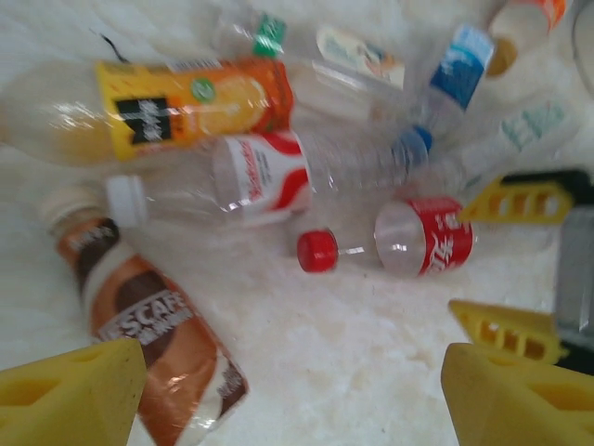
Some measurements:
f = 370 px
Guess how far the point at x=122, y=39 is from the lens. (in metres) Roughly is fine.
0.28
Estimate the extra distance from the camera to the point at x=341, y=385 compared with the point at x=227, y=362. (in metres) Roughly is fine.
0.07
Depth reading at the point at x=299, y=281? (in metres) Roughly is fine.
0.28
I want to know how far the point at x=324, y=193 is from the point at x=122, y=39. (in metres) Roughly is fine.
0.20
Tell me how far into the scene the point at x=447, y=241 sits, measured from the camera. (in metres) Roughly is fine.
0.26
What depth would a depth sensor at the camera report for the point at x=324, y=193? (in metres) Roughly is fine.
0.25
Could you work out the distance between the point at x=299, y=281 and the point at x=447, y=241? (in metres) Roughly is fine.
0.11
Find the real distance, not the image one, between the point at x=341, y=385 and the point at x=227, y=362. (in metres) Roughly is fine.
0.11
